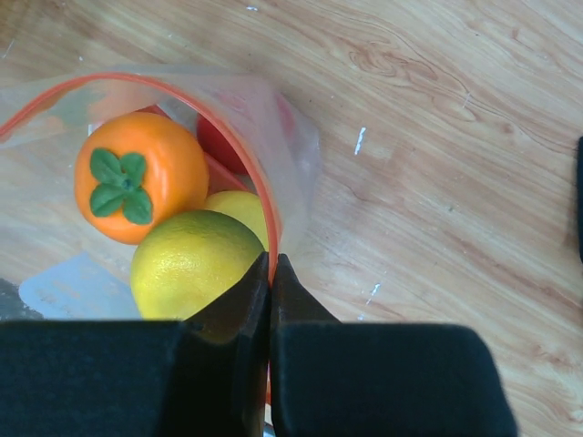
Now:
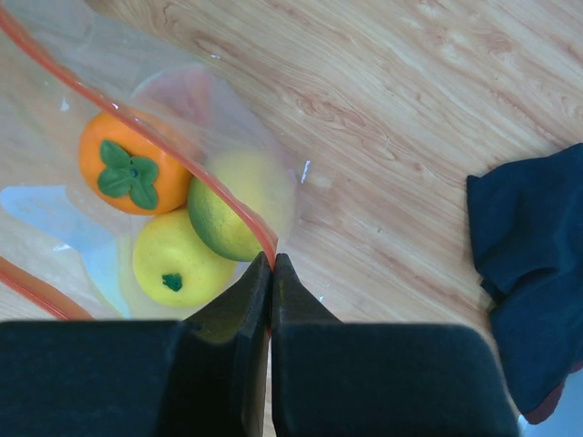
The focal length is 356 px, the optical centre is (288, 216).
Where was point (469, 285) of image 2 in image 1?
[569, 276]
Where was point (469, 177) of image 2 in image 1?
[581, 139]
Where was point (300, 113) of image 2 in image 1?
[354, 69]
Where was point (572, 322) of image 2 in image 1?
out of view
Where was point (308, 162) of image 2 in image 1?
[363, 129]
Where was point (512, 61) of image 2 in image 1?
out of view
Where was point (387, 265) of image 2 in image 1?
[460, 250]
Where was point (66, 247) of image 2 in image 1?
hidden
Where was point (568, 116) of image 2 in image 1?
out of view
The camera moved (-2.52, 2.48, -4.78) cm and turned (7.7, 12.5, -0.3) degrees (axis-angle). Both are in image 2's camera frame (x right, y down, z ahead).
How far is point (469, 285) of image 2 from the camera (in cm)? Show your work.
In image 1: (569, 276)
Lens distortion: small
With the camera's turn undone = (569, 276) rotated by (-7.7, -12.5, 0.3) degrees = (466, 317)
Parallax in y = 317 − 285 = 32 px
Pixels from centre = 317 − 216 = 101 px
Depth = (focal length × move down − pixels from centre × move ahead) / parallax = (356 × 2.48 − 101 × (-4.78)) / 32 = (882.88 − (-482.78)) / 32 = 1365.66 / 32 = 42.7 cm
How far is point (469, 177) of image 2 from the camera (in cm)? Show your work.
In image 1: (581, 139)
Lens distortion: small
With the camera's turn undone = (581, 139) rotated by (-7.7, -12.5, 0.3) degrees = (466, 196)
Parallax in y = 196 − 177 = 19 px
Pixels from centre = 196 − 216 = -20 px
Depth = (focal length × move down − pixels from centre × move ahead) / parallax = (356 × 2.48 − (-20) × (-4.78)) / 19 = (882.88 − 95.6) / 19 = 787.28 / 19 = 41.4 cm
